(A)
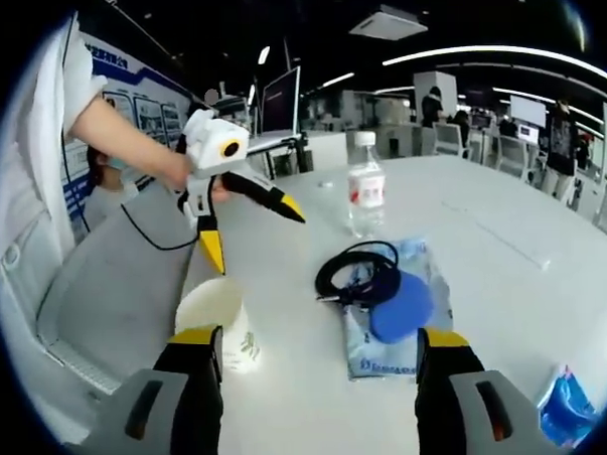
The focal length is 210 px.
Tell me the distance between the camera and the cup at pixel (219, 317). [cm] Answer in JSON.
{"estimate_cm": 16}
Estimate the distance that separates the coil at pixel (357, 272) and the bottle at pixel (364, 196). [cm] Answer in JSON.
{"estimate_cm": 12}
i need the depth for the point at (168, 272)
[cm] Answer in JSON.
{"estimate_cm": 35}
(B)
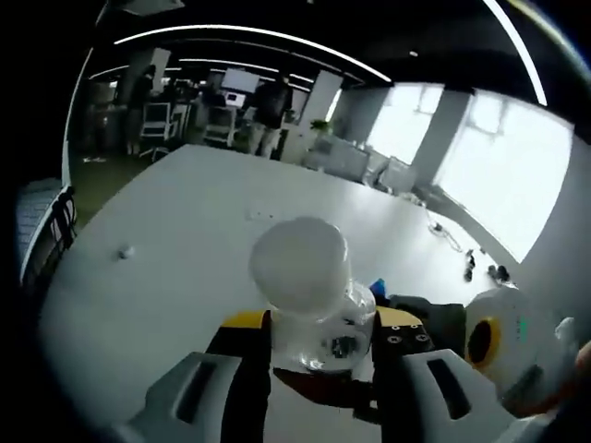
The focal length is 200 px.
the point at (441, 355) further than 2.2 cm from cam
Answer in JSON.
{"estimate": true}
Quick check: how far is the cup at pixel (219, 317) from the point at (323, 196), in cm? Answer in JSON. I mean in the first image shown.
{"estimate_cm": 44}
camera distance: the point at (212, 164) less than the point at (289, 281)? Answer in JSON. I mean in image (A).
{"estimate": true}
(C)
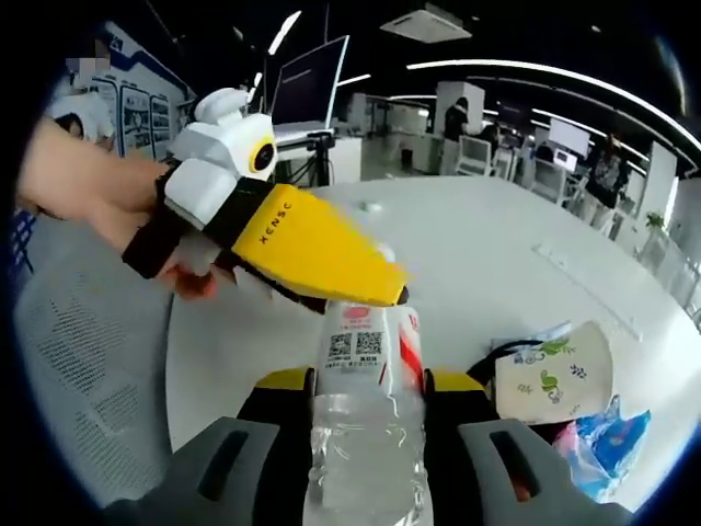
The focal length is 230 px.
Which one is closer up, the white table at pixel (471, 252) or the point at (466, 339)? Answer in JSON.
{"estimate": "point at (466, 339)"}
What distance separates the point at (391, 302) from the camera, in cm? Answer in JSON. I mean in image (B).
{"estimate_cm": 14}
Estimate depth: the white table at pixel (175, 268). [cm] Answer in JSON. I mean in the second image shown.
{"estimate_cm": 29}
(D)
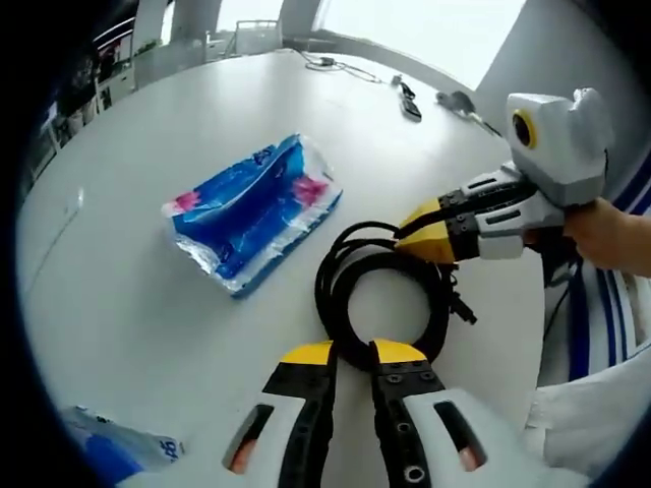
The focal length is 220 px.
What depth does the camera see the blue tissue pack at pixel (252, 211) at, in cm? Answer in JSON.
{"estimate_cm": 15}
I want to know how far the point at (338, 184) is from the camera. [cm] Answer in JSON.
{"estimate_cm": 21}
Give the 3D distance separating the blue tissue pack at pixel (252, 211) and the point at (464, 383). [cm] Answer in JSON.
{"estimate_cm": 22}
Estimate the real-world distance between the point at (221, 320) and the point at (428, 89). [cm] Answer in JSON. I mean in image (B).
{"estimate_cm": 422}
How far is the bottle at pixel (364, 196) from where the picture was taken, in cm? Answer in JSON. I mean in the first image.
{"estimate_cm": 31}
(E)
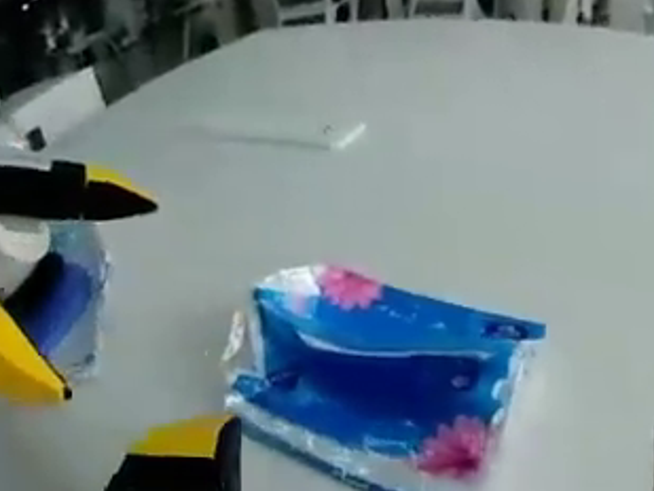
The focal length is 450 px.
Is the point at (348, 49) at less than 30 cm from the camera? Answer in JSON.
{"estimate": false}
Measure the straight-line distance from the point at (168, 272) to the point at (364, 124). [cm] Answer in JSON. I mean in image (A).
{"estimate_cm": 509}
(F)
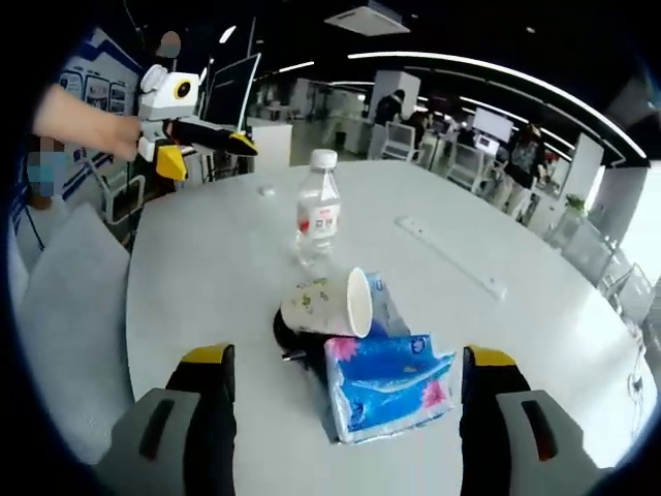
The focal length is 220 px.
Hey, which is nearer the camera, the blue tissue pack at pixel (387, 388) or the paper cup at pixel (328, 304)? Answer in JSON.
{"estimate": "blue tissue pack"}
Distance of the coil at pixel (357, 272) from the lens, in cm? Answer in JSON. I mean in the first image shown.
{"estimate_cm": 28}
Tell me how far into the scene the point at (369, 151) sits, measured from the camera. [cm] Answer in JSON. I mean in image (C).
{"estimate_cm": 422}
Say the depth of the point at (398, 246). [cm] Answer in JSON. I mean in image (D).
{"estimate_cm": 17}
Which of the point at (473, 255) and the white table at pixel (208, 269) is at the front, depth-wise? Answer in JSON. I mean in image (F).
{"estimate": "white table at pixel (208, 269)"}
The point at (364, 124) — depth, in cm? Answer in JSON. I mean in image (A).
{"estimate_cm": 444}
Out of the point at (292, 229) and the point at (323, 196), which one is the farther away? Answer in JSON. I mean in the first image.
{"estimate": "point at (323, 196)"}
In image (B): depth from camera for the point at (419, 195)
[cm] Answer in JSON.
{"estimate_cm": 220}
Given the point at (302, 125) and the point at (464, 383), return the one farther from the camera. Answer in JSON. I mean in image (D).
{"estimate": "point at (302, 125)"}
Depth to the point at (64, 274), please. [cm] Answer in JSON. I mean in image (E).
{"estimate_cm": 35}
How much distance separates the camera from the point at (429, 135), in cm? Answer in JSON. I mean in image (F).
{"estimate_cm": 303}
